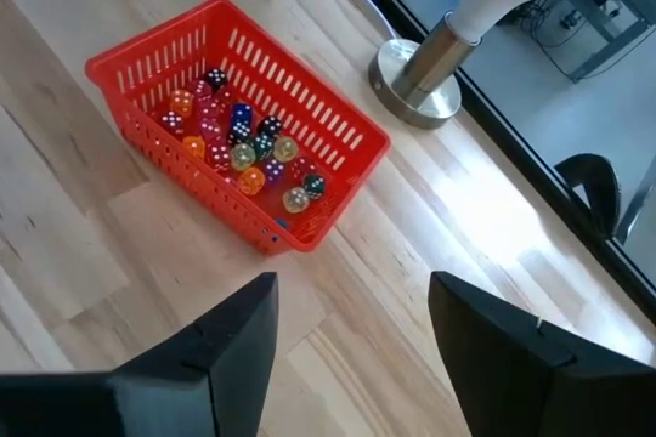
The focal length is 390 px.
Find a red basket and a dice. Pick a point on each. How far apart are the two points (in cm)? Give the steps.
Red basket: pixel (210, 38), depth ≈ 27.0 cm
Dice: pixel (215, 78), depth ≈ 28.1 cm
Difference in the image plane ≈ 2.4 cm
Depth difference = 28.1 - 27.0 = 1.1 cm
Total distance = √(difference in the image plane² + depth difference²) = √(2.4² + 1.1²) = 2.6 cm
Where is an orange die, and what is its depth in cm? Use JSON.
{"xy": [250, 181], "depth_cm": 26.3}
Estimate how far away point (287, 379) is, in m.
0.231
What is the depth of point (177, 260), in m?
0.234
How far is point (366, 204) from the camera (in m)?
0.312
